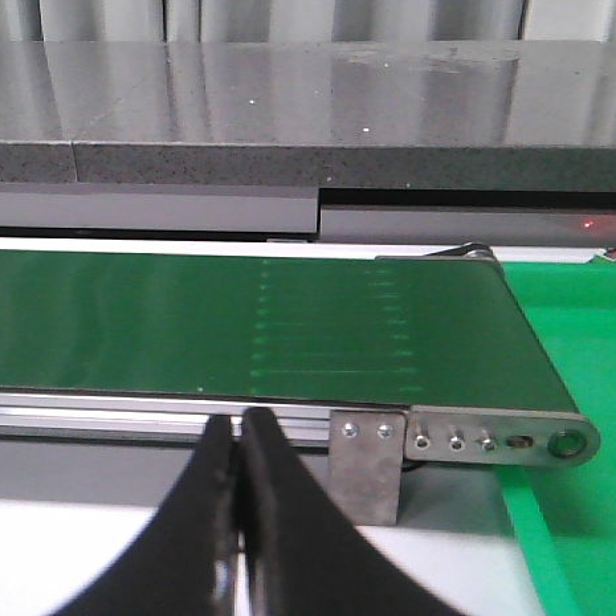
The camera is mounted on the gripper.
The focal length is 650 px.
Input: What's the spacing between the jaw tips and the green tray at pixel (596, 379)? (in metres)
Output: roughly 0.374 m
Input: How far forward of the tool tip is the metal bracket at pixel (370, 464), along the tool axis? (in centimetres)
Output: roughly 15.8 cm
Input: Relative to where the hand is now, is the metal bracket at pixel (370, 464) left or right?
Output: right
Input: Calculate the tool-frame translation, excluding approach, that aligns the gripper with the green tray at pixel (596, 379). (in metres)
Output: 0.223 m to the right, 0.131 m down
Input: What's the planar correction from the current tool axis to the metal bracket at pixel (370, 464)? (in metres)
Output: 0.059 m to the right, 0.115 m down
